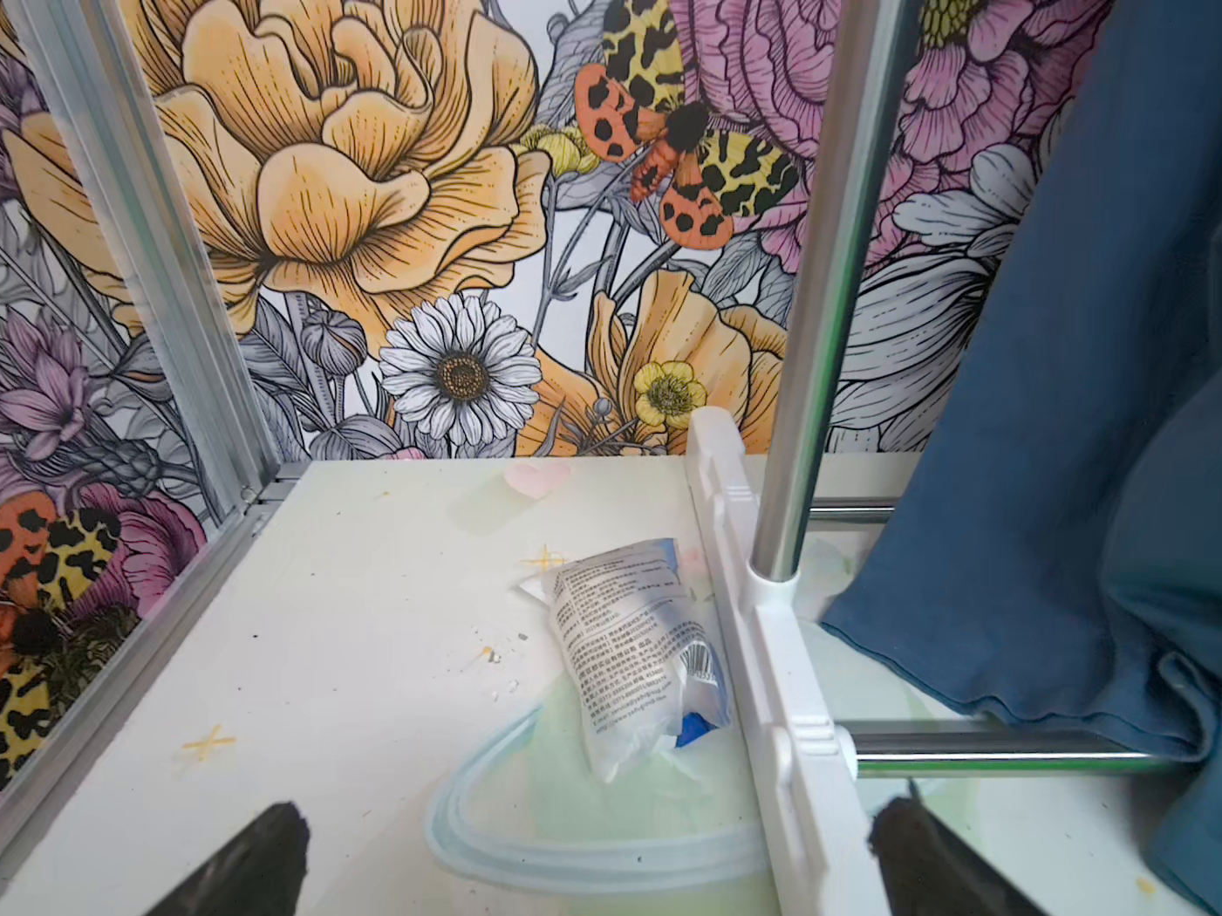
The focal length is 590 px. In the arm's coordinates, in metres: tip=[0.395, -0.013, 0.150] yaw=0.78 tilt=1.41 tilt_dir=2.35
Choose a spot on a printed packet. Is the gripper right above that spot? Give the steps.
Printed packet: pixel (631, 652)
Going straight down, the gripper lands: below the image
Offset right in the image ≈ 0.013 m
Offset up in the image ≈ 0.139 m
Image right, in the arm's axes = (cos(yaw), sin(yaw)) = (cos(0.78), sin(0.78)) = (0.711, 0.703)
Image up, in the arm's axes = (-sin(yaw), cos(yaw)) = (-0.703, 0.711)
Move = offset right · image right + offset up · image up = 0.013 · (0.711, 0.703) + 0.139 · (-0.703, 0.711) = (-0.088, 0.108) m
New position = tip + move = (0.395, -0.013) + (-0.088, 0.108) = (0.307, 0.095) m
Length of the move = √((-0.088)² + 0.108²) = 0.139 m
Lined up (within 0.02 m)? 0.139 ≥ 0.02, so no
